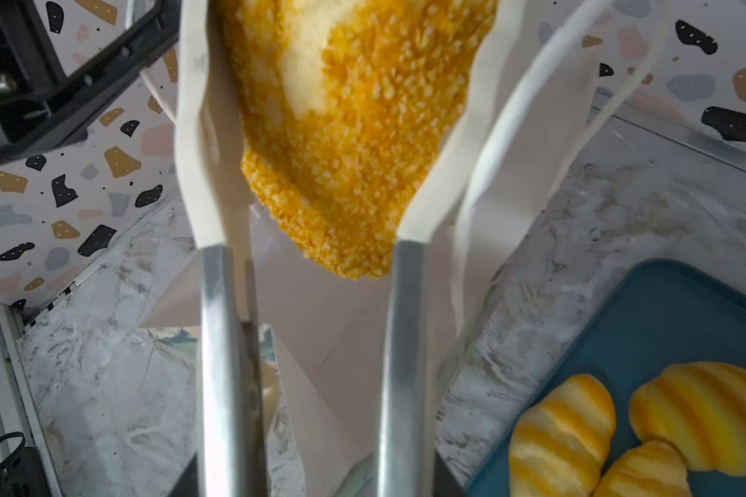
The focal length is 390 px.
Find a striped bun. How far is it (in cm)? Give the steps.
Position in the image: (708, 407)
Opposite edges: (683, 460), (738, 366)
Size in pixels = sqrt((738 - 683)^2 + (460 - 366)^2) = 109 px
Real size ≈ 7.6 cm
Depth = focal length * real size / size in pixels = 390 * 7.6 / 109 = 27.2 cm
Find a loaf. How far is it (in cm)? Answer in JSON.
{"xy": [564, 432], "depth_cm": 30.1}
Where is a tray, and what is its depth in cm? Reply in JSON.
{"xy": [731, 330], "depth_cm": 32.7}
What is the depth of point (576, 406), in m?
0.31
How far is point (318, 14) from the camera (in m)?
0.09
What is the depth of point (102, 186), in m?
0.58
